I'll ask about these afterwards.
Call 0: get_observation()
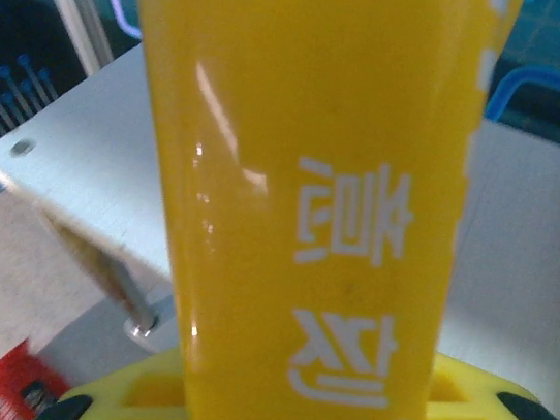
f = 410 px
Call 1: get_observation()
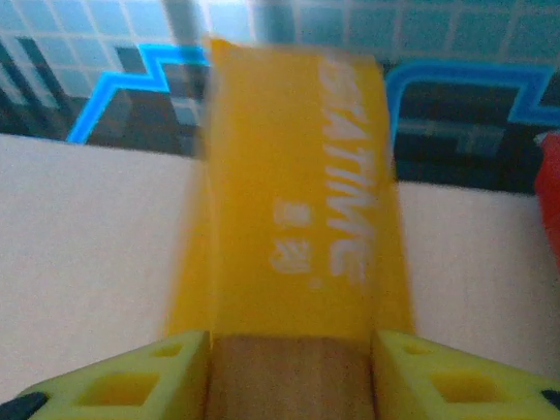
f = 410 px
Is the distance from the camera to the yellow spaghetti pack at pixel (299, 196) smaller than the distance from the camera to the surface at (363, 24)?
yes
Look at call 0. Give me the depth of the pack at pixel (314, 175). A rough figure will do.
about 5 cm
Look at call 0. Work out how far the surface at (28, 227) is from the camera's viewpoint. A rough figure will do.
about 61 cm
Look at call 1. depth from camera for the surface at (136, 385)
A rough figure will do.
about 7 cm
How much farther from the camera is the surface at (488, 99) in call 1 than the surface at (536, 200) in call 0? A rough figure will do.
9 cm
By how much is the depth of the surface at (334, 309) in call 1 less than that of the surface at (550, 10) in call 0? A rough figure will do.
25 cm
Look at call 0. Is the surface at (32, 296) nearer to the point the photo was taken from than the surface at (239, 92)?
no
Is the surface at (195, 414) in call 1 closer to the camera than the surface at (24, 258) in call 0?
yes
